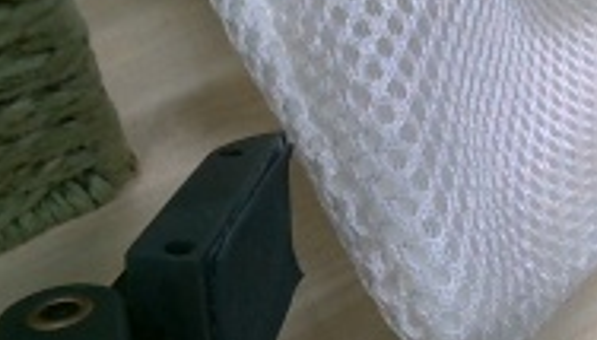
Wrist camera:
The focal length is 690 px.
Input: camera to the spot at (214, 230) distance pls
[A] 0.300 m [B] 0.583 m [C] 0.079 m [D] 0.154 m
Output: C
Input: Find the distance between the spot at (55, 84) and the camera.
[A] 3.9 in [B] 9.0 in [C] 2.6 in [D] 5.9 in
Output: A
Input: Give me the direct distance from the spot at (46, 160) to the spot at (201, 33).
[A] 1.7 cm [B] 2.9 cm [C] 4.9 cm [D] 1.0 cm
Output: C
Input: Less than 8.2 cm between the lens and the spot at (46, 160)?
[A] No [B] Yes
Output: A
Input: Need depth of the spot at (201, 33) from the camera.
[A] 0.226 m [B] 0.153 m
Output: B
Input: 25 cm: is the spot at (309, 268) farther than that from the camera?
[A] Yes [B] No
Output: B
